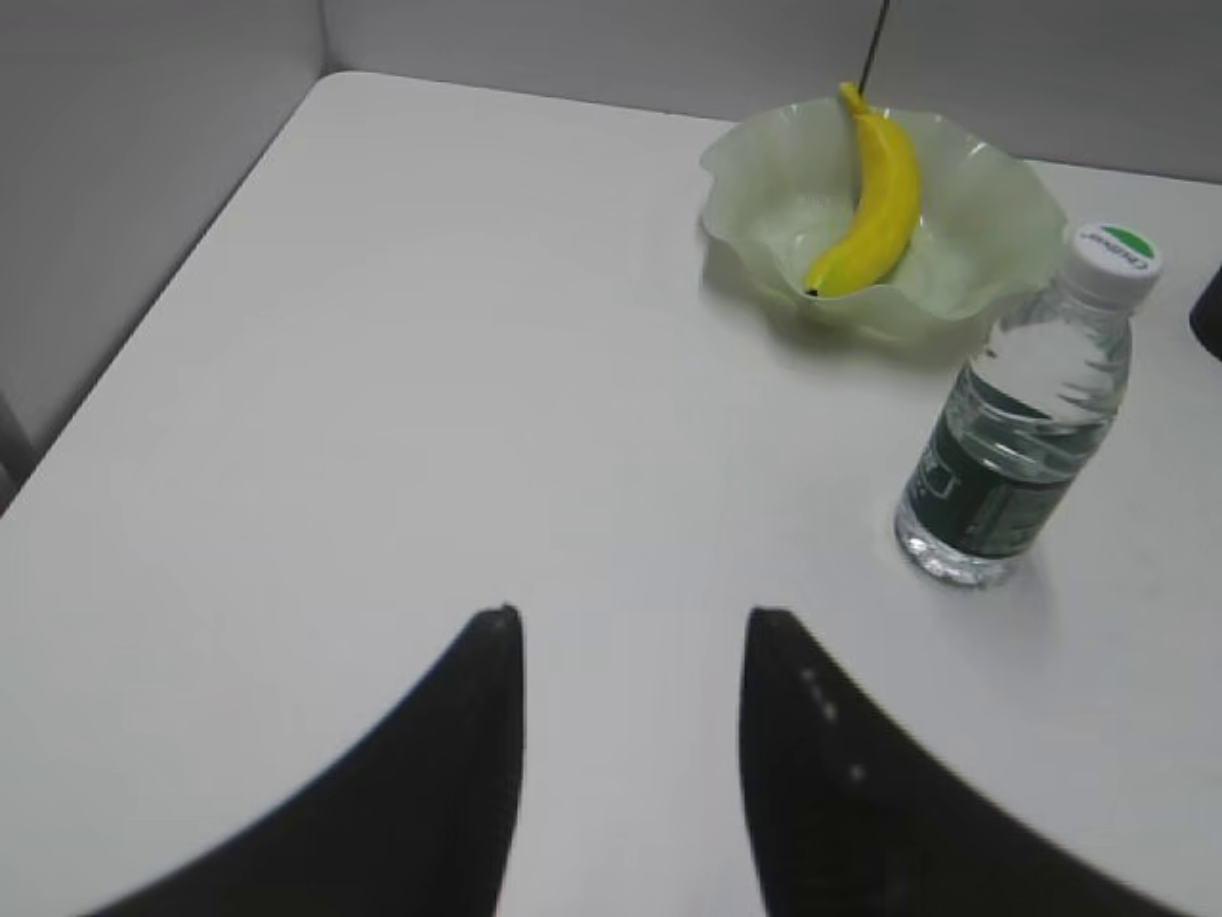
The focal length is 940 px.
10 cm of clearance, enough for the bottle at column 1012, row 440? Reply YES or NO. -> YES.
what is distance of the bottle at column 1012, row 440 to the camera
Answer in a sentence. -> The bottle at column 1012, row 440 sits 36.6 cm from the camera.
